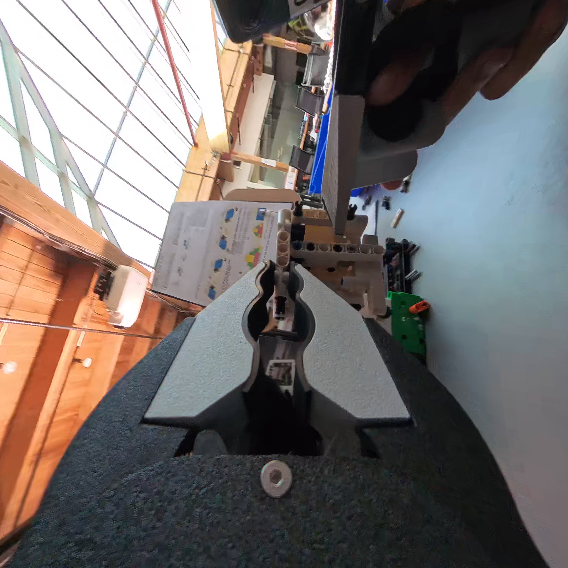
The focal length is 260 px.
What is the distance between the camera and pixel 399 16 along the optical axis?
12.9cm

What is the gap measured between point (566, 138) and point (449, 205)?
0.093 meters

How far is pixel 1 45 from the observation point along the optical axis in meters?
3.795

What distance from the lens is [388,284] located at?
0.293 meters

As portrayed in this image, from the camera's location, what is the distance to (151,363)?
0.251 ft

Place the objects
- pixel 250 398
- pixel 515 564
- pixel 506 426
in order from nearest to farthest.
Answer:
pixel 515 564, pixel 250 398, pixel 506 426

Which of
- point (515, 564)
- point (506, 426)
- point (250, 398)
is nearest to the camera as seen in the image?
point (515, 564)

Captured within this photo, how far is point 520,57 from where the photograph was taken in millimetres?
145

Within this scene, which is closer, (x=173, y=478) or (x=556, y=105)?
(x=173, y=478)

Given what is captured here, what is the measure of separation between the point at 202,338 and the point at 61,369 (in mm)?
4258

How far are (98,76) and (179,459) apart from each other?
7323 mm

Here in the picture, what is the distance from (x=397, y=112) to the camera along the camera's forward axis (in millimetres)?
140

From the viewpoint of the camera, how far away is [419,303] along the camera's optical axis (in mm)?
237

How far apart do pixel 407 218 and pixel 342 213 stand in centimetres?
21.2

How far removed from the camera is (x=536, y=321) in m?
0.144

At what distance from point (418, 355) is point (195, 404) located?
0.700ft

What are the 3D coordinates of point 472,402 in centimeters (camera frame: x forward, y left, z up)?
(17.0, -12.2, -7.8)

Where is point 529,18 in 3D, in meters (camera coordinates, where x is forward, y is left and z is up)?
(0.135, -0.118, 0.127)

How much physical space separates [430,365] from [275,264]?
0.550ft

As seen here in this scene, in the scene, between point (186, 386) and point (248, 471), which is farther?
point (186, 386)

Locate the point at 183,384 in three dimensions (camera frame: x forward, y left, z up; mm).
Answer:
(70, 28, -28)

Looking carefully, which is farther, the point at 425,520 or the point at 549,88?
the point at 549,88

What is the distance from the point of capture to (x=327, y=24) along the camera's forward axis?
3.503m
